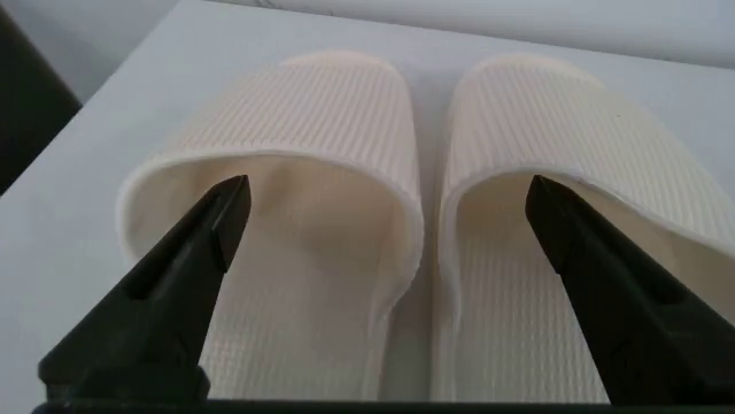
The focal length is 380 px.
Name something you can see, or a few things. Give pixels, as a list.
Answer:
- cream slippers (292, 115)

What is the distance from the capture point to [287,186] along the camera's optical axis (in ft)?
0.655

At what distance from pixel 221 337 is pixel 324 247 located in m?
0.061

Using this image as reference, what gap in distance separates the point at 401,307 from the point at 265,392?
0.066 m

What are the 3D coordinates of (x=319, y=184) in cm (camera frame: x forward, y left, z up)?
(20.2, 2.4, 1.1)

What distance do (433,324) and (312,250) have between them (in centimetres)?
6.8

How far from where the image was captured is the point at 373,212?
0.197 meters

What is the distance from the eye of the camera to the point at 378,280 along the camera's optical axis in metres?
0.177

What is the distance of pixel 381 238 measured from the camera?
189 mm

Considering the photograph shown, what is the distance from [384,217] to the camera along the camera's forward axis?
7.66 inches

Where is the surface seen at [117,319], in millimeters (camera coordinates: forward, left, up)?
(68, 45, -21)

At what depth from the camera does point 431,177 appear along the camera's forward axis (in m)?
0.217

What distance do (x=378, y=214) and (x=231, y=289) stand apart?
0.080 m

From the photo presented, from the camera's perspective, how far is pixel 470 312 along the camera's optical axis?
0.540ft

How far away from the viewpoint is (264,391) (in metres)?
0.148
